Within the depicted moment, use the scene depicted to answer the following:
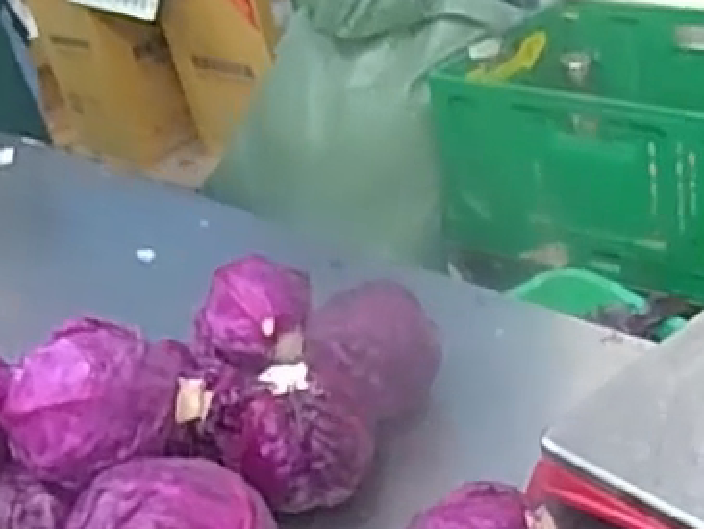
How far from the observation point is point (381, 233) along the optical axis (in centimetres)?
185.3

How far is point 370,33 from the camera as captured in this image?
183.4 cm

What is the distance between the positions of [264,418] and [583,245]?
0.945 m

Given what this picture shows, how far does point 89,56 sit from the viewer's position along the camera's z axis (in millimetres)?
2535

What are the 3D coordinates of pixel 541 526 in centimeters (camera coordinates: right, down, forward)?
(11.8, 16.5, 65.5)

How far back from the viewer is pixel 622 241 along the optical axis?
1569 mm

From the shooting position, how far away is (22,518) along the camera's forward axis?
0.749 meters

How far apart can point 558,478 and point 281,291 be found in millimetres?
338

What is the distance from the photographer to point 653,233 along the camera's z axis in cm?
153.3

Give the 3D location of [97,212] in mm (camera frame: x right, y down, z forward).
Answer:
(-315, -60, 1451)

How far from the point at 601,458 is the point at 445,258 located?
1.242 m

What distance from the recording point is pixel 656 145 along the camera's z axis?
1.482 metres

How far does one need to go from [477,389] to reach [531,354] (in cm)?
5.9

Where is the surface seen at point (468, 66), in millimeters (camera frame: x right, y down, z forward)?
(195, -321, 1801)

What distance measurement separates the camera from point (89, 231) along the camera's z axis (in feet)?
4.648

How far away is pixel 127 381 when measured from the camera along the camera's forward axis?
75.1cm

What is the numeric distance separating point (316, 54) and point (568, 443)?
1.347 meters
